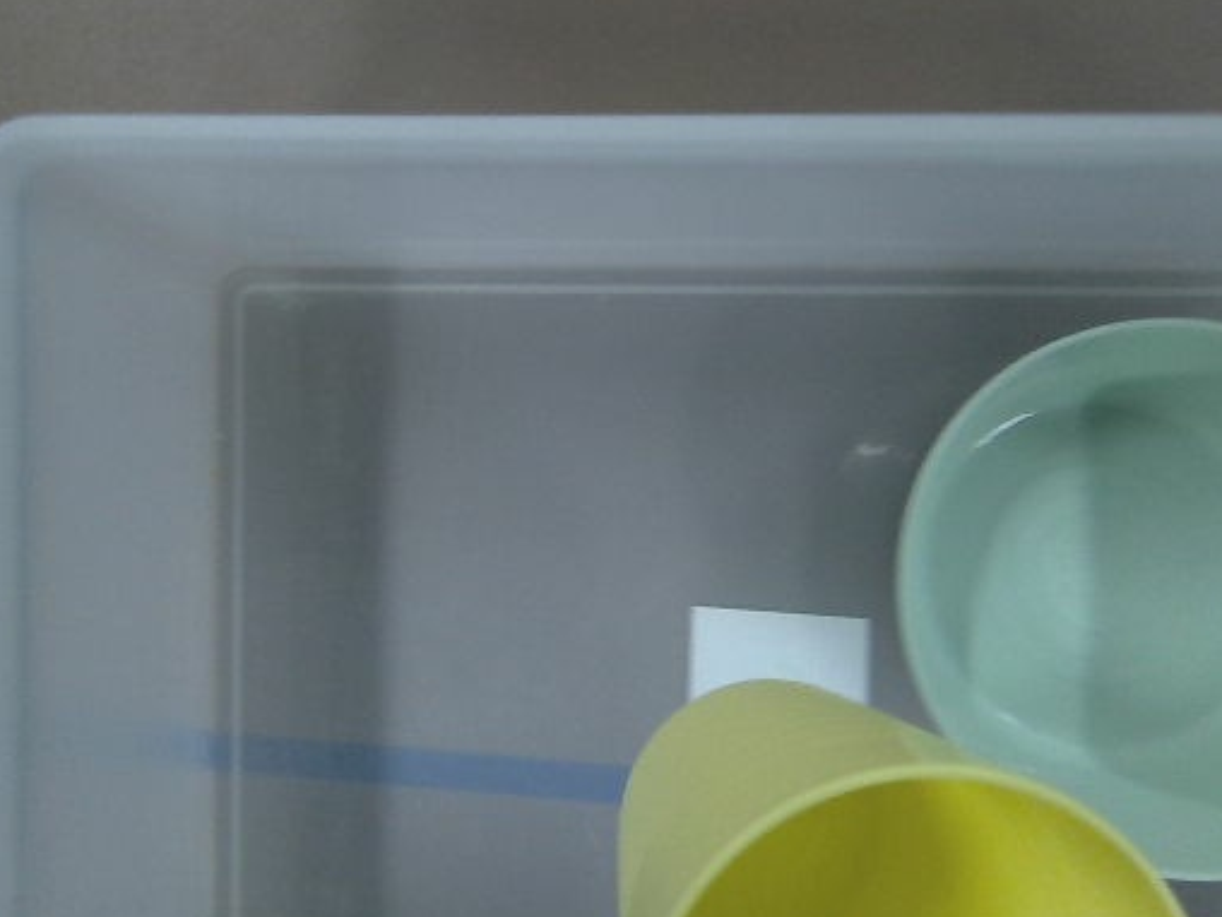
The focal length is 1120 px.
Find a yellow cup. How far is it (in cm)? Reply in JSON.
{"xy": [879, 865], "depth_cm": 22.7}
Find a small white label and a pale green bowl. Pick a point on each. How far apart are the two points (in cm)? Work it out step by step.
Small white label: pixel (734, 643), depth ≈ 28.8 cm
Pale green bowl: pixel (1114, 540), depth ≈ 28.3 cm
Gap across the image ≈ 9.9 cm
Depth gap = 28.8 − 28.3 = 0.5 cm
Straight-line distance = √(gap across the image² + depth gap²) = √(9.9² + 0.5²) = 9.9 cm
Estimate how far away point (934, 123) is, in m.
0.195
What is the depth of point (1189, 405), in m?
0.278
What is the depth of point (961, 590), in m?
0.284
